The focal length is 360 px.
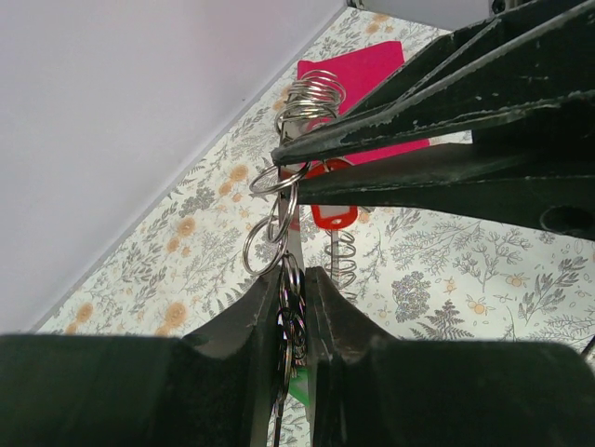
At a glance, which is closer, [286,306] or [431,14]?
[286,306]

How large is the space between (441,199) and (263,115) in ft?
2.363

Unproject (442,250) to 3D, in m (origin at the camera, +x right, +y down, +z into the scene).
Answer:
(0.201, 0.032, 0.509)

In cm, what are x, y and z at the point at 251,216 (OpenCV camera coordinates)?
(-8.8, -2.2, 65.8)

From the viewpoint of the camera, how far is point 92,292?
0.717 metres

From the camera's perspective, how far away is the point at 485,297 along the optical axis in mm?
463

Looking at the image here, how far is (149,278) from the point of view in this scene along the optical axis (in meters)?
0.678

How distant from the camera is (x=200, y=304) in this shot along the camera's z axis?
0.613 metres

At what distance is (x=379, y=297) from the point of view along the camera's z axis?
20.12 inches

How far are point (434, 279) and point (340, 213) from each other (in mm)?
398

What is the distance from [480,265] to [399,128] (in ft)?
1.473

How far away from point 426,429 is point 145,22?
0.725 m

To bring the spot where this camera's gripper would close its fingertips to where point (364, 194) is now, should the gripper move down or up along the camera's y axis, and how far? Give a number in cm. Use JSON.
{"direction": "up", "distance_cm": 2.9}

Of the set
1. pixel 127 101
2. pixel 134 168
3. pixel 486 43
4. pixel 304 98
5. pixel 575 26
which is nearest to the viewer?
pixel 575 26

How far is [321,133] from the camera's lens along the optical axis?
115 millimetres

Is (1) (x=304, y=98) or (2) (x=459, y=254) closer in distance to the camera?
(1) (x=304, y=98)

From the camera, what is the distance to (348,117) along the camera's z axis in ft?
0.380

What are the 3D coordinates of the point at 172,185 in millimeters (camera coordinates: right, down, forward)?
(-272, -91, 772)

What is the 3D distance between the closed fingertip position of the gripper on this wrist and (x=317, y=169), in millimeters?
48

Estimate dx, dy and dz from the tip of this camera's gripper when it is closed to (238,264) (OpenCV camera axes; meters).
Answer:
(-0.101, 0.042, 0.472)

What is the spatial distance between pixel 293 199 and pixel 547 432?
0.317 ft

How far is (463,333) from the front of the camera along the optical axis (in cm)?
45.3

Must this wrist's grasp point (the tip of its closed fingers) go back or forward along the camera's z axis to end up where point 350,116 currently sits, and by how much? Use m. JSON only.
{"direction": "back", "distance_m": 0.034}

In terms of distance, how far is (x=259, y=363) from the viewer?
0.247ft

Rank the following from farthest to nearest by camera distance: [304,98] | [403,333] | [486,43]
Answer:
[403,333], [304,98], [486,43]

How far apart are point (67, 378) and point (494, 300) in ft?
1.672

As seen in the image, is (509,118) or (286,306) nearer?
(509,118)
